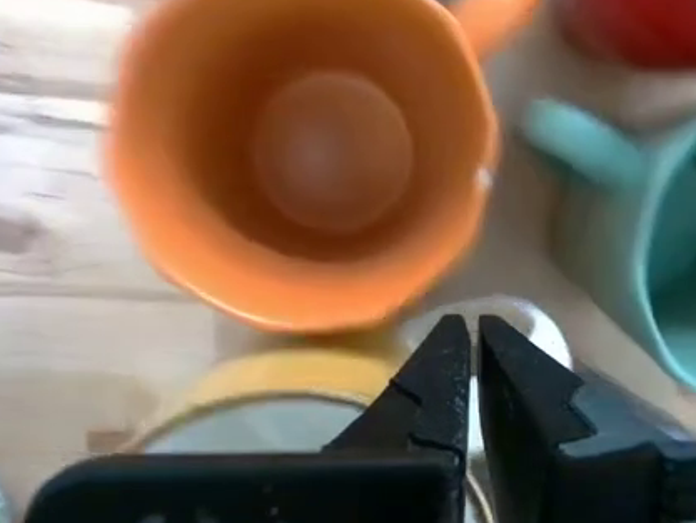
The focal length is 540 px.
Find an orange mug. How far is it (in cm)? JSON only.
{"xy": [302, 139], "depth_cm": 20.9}
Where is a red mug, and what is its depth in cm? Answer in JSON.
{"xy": [670, 5], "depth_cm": 13.0}
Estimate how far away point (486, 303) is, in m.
0.23
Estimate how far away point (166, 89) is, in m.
0.13
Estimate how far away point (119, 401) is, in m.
0.27
